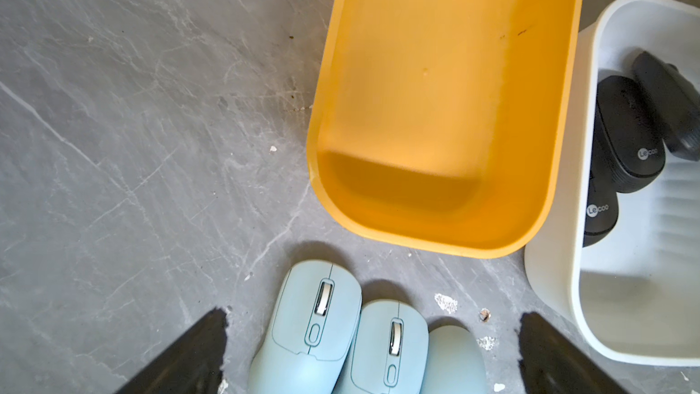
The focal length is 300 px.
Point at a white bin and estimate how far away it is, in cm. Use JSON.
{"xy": [653, 292], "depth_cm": 27.2}
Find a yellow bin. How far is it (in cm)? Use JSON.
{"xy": [436, 130], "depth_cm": 25.1}
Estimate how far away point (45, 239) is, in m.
0.199
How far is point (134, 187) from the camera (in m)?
0.210
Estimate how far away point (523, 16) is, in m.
0.255
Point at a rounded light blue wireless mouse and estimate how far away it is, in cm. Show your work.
Location: (300, 356)
Edge pixels: (267, 330), (344, 360)
Apparent size = sqrt((344 - 267)^2 + (360 - 330)^2) = 83 px
True size: about 5.4 cm
Depth = focal length * true size / apparent size = 300 * 5.4 / 83 = 19.5 cm
